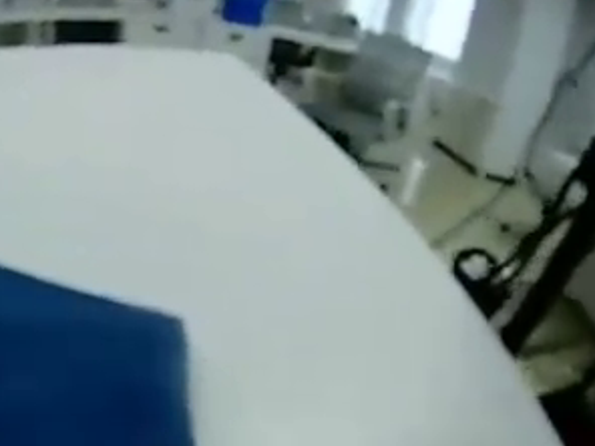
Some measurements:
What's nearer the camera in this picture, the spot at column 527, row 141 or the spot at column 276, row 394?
spot at column 276, row 394
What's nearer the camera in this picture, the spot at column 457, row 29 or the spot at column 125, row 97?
spot at column 125, row 97
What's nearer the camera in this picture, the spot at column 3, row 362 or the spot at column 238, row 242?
spot at column 3, row 362
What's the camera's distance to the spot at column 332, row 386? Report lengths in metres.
0.183
